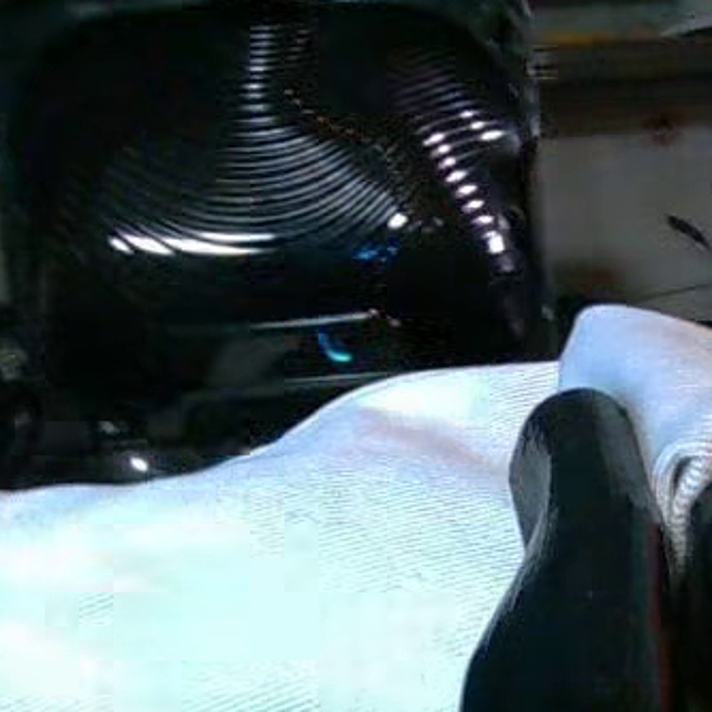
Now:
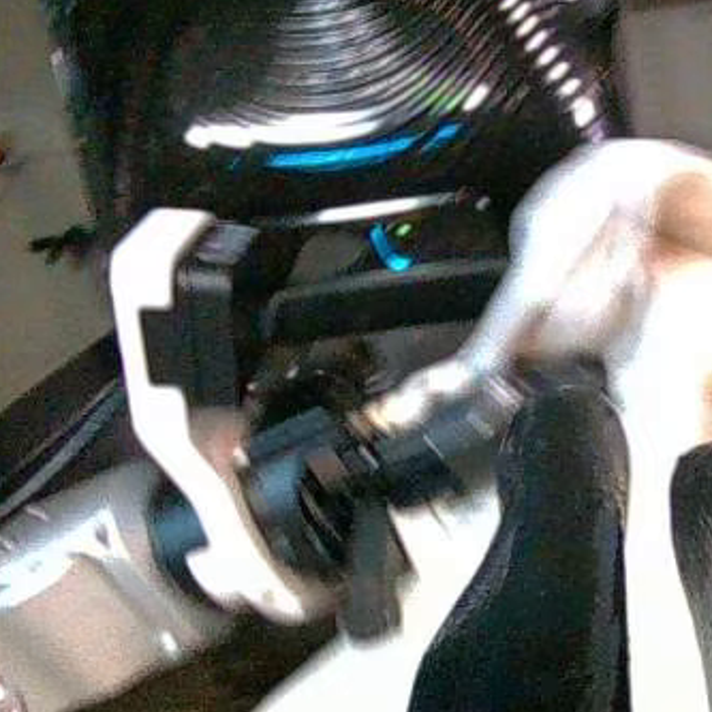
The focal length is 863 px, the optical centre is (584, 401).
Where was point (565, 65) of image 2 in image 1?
[479, 201]
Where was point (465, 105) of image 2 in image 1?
[381, 232]
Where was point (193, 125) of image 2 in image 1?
[119, 232]
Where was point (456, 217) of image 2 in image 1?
[372, 332]
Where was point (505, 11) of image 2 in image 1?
[427, 149]
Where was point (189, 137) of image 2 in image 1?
[114, 243]
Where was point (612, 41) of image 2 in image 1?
[526, 179]
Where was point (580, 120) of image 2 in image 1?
[493, 248]
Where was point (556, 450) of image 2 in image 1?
on the gripper
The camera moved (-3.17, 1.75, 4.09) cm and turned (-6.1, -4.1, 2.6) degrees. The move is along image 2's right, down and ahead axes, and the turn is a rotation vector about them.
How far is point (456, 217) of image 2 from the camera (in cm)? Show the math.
Same point in image 1: (372, 332)
Lens distortion: small
Without the rotation = (372, 332) rotated by (6.1, 4.1, -2.6) degrees = (429, 248)
Parallax in y = 248 - 217 = 31 px
Pixels from centre = 248 - 401 = -153 px
Depth = (focal length · move down - pixels from centre · move ahead) / parallax = (863 · 1.75 - (-153) · 4.09) / 31 = (1510.25 - (-625.77)) / 31 = 2136.02 / 31 = 68.9 cm
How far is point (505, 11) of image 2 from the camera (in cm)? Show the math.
Same point in image 1: (427, 149)
Lens distortion: small
Without the rotation = (427, 149) rotated by (6.1, 4.1, -2.6) degrees = (472, 55)
Parallax in y = 55 - 11 = 44 px
Pixels from centre = 55 - 401 = -346 px
Depth = (focal length · move down - pixels from centre · move ahead) / parallax = (863 · 1.75 - (-346) · 4.09) / 44 = (1510.25 - (-1415.14)) / 44 = 2925.39 / 44 = 66.5 cm
